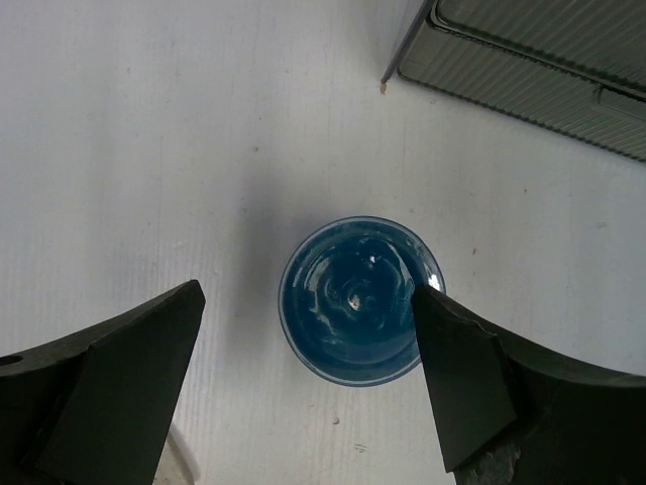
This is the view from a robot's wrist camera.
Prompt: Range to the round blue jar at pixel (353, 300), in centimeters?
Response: approximately 16.5cm

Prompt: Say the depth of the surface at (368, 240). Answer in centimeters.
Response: approximately 16.5cm

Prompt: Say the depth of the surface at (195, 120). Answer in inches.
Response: approximately 8.3in

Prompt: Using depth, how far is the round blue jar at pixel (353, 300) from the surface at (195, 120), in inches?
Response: approximately 5.1in

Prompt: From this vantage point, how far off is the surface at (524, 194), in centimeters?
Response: approximately 22.9cm

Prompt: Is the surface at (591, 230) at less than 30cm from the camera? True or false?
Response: true

